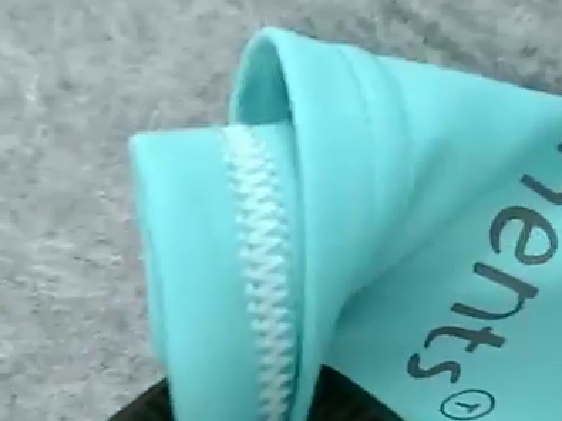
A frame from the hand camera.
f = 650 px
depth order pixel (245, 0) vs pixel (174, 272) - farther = pixel (245, 0)
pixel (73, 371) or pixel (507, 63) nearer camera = pixel (507, 63)
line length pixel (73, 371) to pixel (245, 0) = 92 mm
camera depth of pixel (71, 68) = 128 mm
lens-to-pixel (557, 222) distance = 120 mm
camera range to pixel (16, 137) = 133 mm
